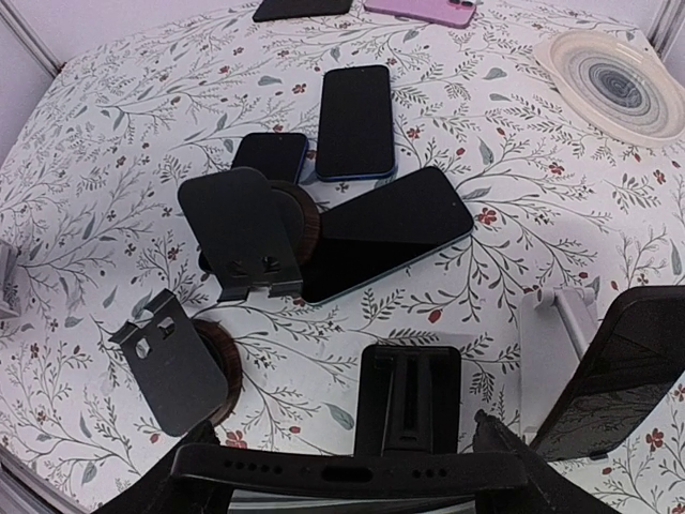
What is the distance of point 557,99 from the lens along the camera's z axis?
31.9 cm

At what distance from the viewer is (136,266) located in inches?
12.44

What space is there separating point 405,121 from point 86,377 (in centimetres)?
39.8

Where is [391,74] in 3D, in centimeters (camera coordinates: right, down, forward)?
(5.1, -19.5, 36.1)

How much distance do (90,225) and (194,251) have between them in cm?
16.5

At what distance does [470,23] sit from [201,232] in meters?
0.410

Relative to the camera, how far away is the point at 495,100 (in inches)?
12.88

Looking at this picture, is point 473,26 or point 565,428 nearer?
point 565,428

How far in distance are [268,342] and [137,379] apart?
111mm

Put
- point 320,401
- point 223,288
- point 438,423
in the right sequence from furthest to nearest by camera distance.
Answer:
point 223,288
point 320,401
point 438,423

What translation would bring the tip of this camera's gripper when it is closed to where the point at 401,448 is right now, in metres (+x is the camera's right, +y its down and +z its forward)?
(0.027, 0.043, 0.067)

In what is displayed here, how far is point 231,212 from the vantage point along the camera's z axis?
9.11 inches

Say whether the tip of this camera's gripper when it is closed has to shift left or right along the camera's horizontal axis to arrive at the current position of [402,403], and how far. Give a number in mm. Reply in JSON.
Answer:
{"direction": "right", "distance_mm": 31}

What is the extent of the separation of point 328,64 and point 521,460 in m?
0.417

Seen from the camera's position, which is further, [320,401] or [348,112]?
[348,112]

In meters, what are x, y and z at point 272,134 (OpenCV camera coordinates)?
(-0.069, -0.116, 0.335)

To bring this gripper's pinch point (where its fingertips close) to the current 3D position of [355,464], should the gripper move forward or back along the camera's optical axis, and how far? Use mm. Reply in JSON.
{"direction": "back", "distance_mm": 34}

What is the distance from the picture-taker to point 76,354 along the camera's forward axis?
289mm

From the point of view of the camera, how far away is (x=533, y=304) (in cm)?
24.1

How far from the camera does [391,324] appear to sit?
26.0 centimetres

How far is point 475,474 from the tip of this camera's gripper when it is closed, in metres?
0.043

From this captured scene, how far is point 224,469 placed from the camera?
6.4 centimetres

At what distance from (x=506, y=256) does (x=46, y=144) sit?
26.56 inches

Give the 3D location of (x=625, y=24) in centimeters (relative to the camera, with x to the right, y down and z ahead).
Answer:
(43.2, -35.4, 36.4)

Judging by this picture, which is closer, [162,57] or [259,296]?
[259,296]

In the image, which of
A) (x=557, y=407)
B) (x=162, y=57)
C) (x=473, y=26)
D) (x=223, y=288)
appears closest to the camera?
(x=557, y=407)

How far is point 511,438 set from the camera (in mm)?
76
